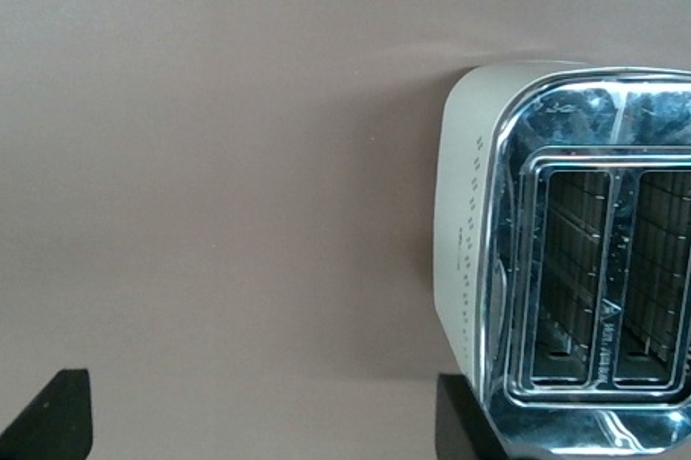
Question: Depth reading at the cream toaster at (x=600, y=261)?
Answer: 13.9 in

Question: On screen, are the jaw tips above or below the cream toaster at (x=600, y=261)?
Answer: below

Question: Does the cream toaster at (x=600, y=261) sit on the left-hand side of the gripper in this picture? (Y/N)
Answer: N

